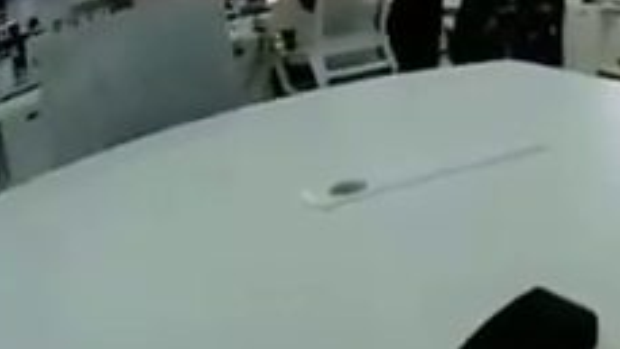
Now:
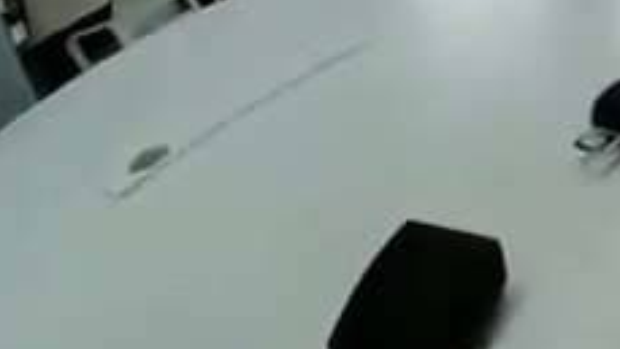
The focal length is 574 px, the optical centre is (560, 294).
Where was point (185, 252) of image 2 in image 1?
[365, 265]
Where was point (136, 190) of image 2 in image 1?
[331, 209]
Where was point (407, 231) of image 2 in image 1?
[534, 294]
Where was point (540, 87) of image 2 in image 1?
out of view
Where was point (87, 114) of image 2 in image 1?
[295, 134]
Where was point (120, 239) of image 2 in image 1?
[313, 240]
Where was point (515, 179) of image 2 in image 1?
out of view
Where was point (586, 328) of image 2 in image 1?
out of view
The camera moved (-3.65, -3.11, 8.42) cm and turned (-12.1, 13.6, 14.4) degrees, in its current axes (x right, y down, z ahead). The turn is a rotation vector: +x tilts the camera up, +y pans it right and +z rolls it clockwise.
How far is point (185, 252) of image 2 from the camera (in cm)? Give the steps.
In image 1: (365, 265)
Lens distortion: too large to triangulate
Depth by eye: about 27.7 cm
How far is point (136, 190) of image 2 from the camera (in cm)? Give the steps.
In image 1: (331, 209)
Lens distortion: too large to triangulate
Depth by eye: about 33.0 cm
